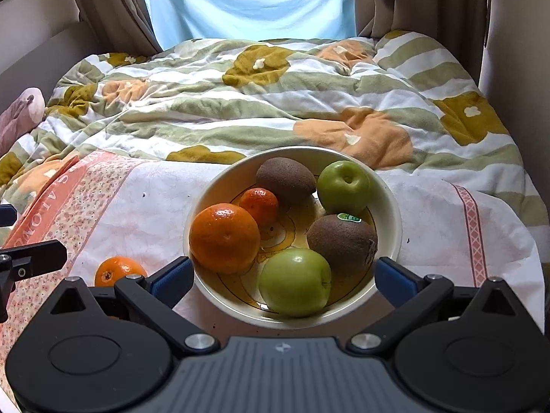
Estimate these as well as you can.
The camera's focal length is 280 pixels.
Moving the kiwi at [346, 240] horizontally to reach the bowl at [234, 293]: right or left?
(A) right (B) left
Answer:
(B)
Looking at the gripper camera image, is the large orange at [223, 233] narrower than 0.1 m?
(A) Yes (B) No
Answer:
(A)
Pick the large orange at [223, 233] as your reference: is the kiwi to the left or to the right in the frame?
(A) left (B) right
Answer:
(B)
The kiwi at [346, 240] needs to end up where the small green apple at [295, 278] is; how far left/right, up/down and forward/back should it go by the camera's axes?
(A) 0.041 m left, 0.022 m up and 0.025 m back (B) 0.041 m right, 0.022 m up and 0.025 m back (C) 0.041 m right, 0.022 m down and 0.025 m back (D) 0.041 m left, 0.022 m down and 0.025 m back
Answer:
(D)
